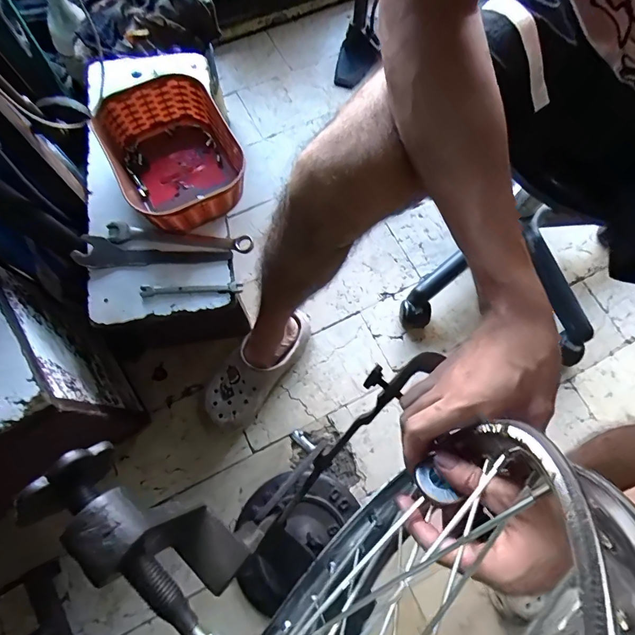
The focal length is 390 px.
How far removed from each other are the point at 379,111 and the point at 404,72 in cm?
4.2

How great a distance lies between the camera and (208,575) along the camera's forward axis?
1.113ft

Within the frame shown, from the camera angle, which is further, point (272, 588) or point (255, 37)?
point (255, 37)

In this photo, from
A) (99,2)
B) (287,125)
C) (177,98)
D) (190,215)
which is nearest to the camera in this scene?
(190,215)

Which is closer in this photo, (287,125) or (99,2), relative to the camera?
(99,2)

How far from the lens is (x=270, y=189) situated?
2.842 feet

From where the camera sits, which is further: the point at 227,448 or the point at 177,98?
the point at 227,448

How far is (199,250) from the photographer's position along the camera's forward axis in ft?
1.813

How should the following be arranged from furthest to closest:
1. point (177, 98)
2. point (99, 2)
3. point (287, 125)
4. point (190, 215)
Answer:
point (287, 125) > point (99, 2) > point (177, 98) > point (190, 215)

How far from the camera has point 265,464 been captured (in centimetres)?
69.8

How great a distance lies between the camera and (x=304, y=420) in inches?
28.22

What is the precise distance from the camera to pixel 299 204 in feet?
1.088

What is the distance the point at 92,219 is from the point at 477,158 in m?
0.526

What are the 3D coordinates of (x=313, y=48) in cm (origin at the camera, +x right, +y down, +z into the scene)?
(-1.0, -65.2, 95.5)

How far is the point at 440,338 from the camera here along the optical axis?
2.555 feet

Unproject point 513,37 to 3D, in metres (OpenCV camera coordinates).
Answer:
(0.168, -0.240, 0.337)

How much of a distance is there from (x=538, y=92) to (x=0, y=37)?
25.25 inches

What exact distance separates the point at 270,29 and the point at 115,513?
3.592 feet

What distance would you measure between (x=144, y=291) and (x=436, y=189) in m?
0.407

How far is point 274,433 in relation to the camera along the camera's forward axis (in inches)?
27.93

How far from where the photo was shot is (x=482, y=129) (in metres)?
0.271

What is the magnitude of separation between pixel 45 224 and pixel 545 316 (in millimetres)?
563

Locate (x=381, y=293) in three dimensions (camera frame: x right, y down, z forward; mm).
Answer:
(132, -49, 805)
